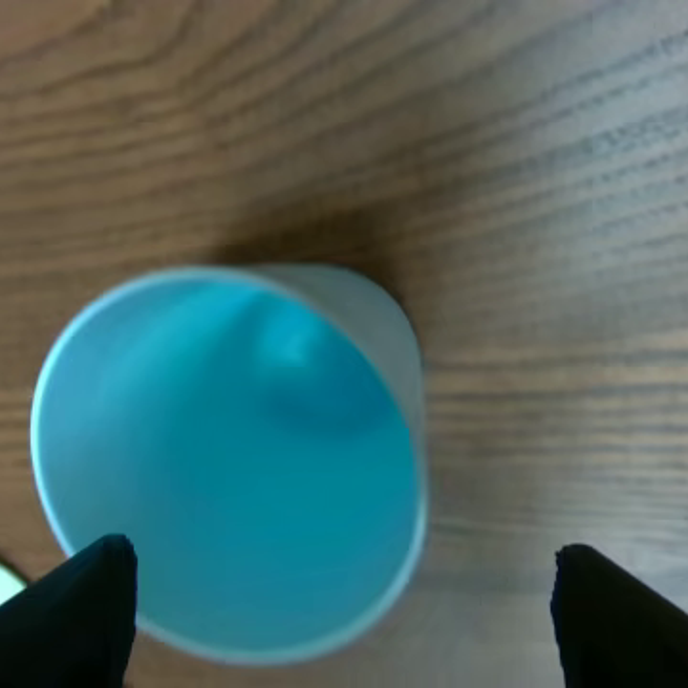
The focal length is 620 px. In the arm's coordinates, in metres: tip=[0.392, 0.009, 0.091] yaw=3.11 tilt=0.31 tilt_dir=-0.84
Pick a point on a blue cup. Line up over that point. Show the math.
Blue cup: at (226, 423)
Going straight down, the gripper lands at: (417, 387)
Offset right in the image ≈ -0.050 m
Offset up in the image ≈ -0.006 m
Image right, in the arm's axes = (cos(yaw), sin(yaw)) = (cos(3.11), sin(3.11)) = (-1.000, 0.032)
Image up, in the arm's axes = (-sin(yaw), cos(yaw)) = (-0.032, -1.000)
Move = offset right × image right + offset up × image up = -0.050 × (-1.000, 0.032) + (-0.006) × (-0.032, -1.000) = (0.050, 0.004) m
Target = tip + move = (0.392, 0.009) + (0.050, 0.004) = (0.442, 0.013) m
Distance to move = √(0.050² + 0.004²) = 0.050 m
Lined up already (within 0.02 m)? 0.050 ≥ 0.02, so no
